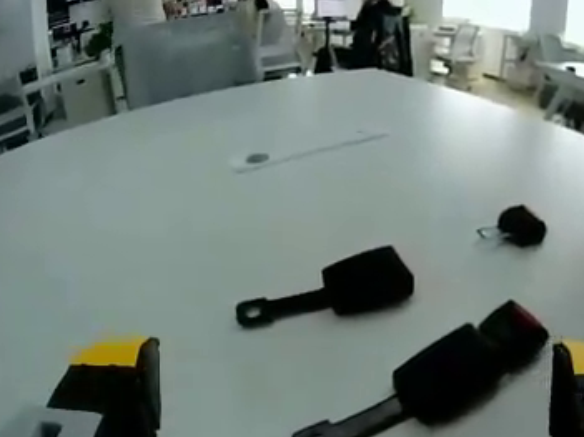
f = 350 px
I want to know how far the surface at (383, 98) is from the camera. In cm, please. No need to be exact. The surface at (383, 98) sits about 82 centimeters away.
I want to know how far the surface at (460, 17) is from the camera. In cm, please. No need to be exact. The surface at (460, 17) sits about 404 centimeters away.
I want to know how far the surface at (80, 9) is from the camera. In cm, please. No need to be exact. The surface at (80, 9) sits about 461 centimeters away.
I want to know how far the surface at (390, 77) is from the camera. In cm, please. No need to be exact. The surface at (390, 77) sits about 102 centimeters away.
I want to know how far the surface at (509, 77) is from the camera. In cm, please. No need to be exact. The surface at (509, 77) sits about 347 centimeters away.
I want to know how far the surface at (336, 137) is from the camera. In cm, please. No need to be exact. The surface at (336, 137) sits about 62 centimeters away.
